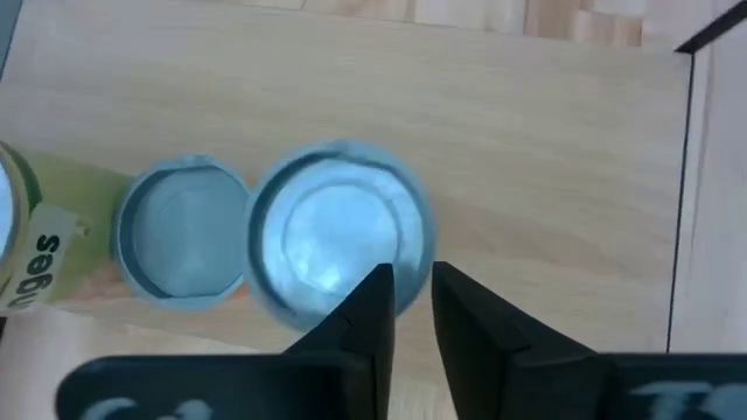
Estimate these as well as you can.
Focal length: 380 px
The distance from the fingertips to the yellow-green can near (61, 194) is 131 mm.
